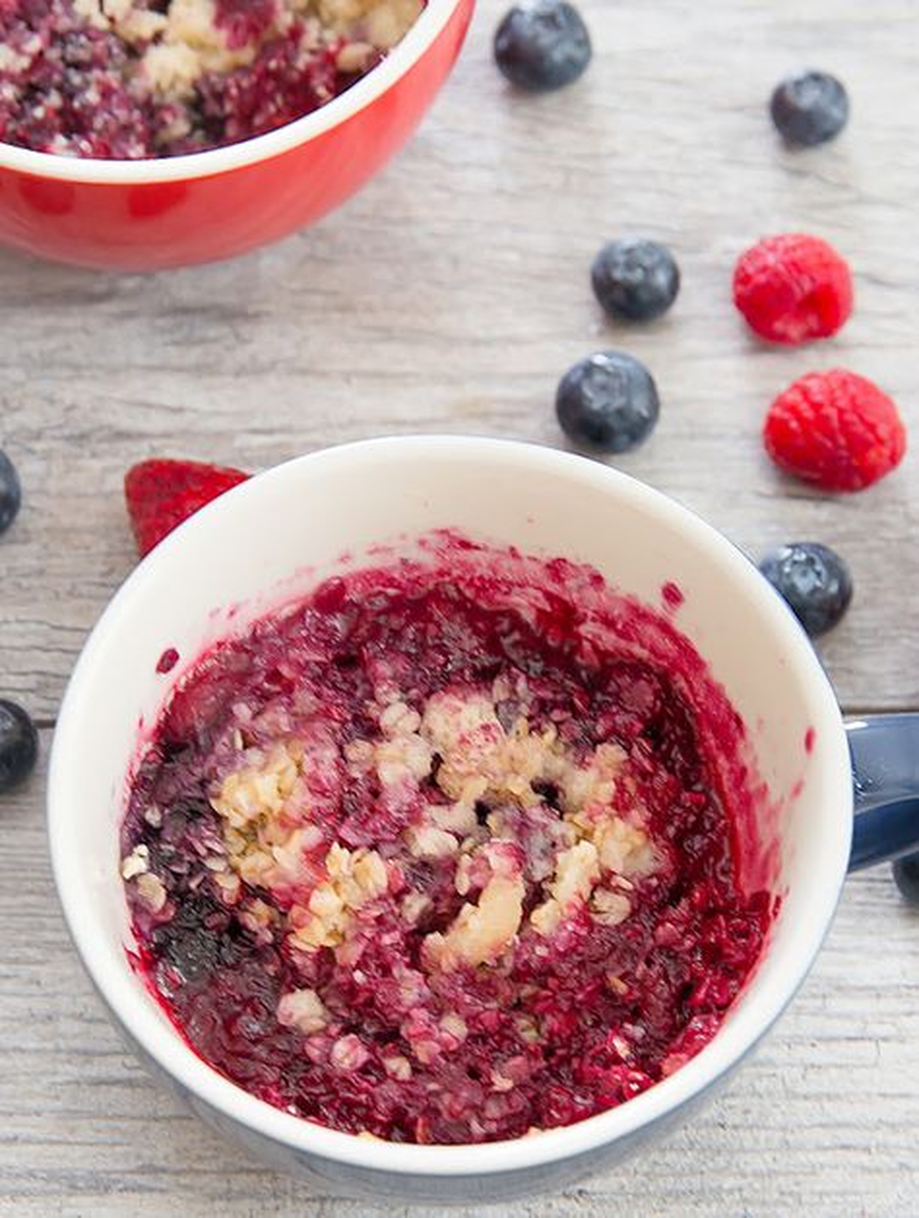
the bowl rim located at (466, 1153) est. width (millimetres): 96
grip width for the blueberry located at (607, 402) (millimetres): 15
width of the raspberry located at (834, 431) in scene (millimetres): 18
